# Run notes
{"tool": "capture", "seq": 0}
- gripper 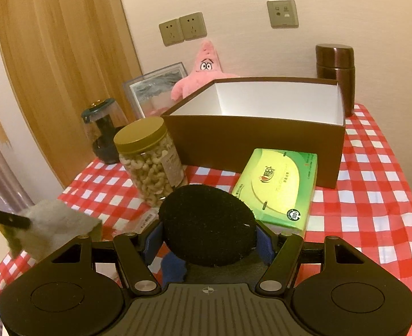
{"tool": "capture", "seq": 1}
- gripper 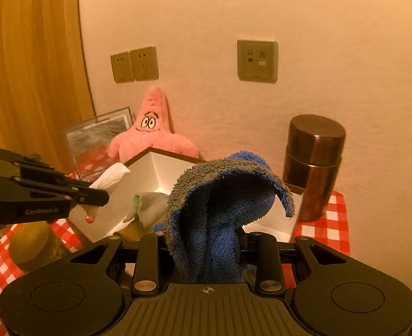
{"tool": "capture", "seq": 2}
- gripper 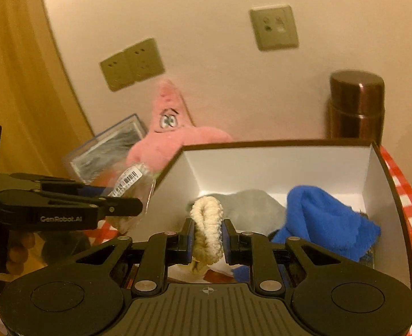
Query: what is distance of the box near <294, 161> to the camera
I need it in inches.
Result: Roughly 13.1 inches
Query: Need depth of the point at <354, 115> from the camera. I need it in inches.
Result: Roughly 11.6 inches
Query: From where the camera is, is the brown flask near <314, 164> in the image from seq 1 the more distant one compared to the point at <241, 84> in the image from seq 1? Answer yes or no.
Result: No
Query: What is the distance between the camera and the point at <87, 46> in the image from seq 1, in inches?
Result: Roughly 21.5 inches
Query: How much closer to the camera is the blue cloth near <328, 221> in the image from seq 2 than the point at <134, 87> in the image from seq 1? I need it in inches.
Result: 12.9 inches
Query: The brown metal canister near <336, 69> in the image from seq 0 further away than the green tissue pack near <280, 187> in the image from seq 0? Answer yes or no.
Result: Yes
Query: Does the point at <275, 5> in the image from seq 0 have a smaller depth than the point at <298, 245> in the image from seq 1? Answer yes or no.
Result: No
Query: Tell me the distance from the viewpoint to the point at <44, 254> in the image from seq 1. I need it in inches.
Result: Roughly 8.9 inches
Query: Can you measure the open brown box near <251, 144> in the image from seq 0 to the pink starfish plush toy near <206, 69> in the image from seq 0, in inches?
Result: Roughly 15.0 inches
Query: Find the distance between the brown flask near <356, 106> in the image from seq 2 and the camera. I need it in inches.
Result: Roughly 11.1 inches
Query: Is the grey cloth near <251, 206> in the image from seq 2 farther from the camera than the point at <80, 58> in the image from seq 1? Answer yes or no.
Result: No
